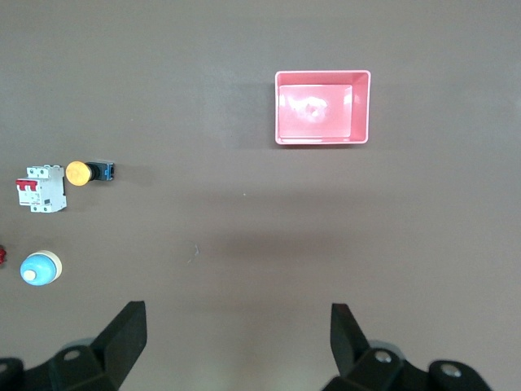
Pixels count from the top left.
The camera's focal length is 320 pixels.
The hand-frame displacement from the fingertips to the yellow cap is 0.274 m left, 0.059 m up and 0.337 m forward.
